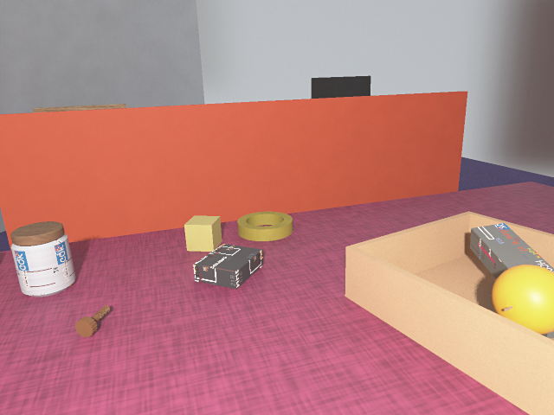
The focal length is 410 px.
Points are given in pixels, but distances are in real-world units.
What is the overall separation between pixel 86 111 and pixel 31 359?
0.71 meters

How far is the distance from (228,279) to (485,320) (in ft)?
1.13

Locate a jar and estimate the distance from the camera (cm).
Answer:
(42, 258), 58.7 cm

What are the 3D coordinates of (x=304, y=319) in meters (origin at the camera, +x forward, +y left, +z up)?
(0.526, -0.035, -0.143)

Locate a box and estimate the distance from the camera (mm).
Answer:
[228,265], 619 mm

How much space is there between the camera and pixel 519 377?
370 millimetres

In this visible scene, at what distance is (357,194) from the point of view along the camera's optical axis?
1321mm

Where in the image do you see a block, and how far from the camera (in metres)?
(202,233), 0.738 metres

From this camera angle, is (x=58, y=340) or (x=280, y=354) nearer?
(x=280, y=354)

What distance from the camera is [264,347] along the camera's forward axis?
47.4cm

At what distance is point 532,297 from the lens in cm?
39.3

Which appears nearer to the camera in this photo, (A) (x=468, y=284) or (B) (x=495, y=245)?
(B) (x=495, y=245)

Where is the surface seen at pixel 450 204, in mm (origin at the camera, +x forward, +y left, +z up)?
(968, -406, 7)

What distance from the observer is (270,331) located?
50.3 cm

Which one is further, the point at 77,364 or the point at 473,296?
the point at 473,296

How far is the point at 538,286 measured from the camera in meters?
0.39

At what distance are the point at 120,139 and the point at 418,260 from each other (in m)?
0.80

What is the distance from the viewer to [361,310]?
541 mm

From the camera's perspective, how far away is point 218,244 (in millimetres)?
772

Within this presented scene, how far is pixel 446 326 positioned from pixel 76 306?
1.570ft
